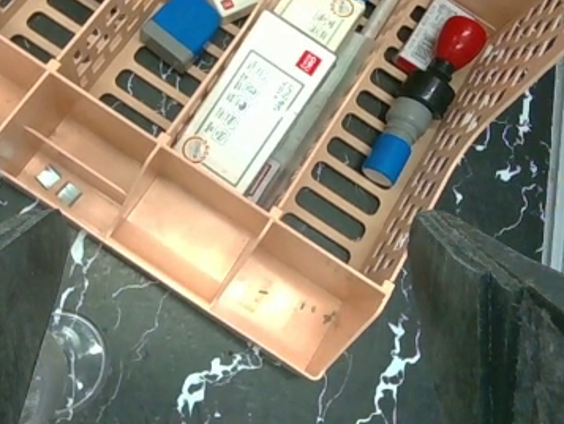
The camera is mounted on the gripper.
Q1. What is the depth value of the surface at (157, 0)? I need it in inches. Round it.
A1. 18 in.

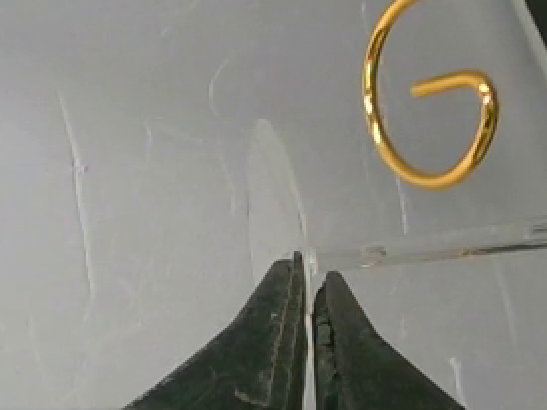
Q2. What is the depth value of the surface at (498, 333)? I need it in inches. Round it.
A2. 18 in.

